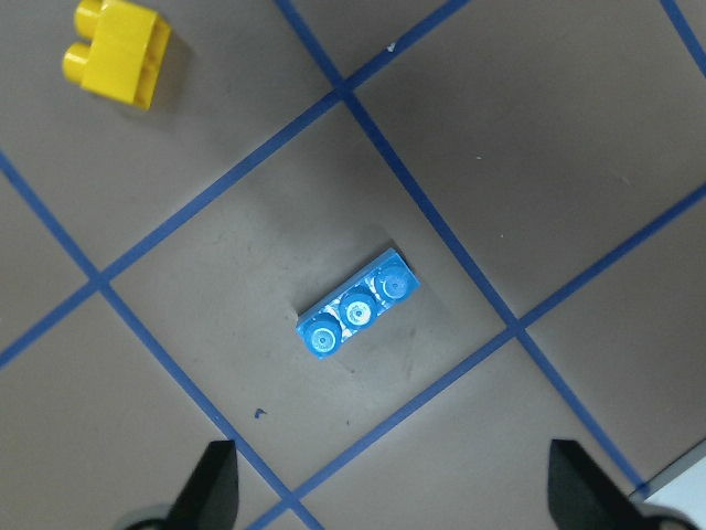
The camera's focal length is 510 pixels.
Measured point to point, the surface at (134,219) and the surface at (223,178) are 3.0 in apart.
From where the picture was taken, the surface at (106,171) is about 15.3 in away.
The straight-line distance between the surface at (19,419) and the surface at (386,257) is 12.8 in.
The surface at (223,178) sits 15.5 in from the camera.
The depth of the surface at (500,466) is 17.3 in.
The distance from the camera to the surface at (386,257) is 15.5 in.
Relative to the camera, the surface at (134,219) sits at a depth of 15.6 in.
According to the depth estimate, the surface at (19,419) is 16.2 in from the camera.
